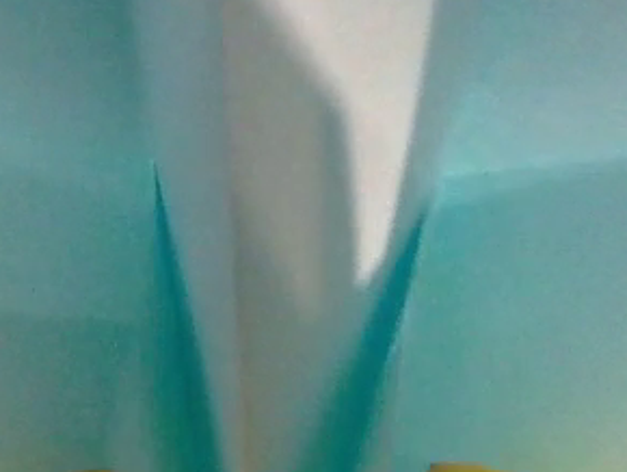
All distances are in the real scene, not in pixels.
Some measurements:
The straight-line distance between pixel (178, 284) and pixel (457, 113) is 4cm.
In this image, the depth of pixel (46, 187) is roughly 10cm.
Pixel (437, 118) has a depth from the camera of 10cm.
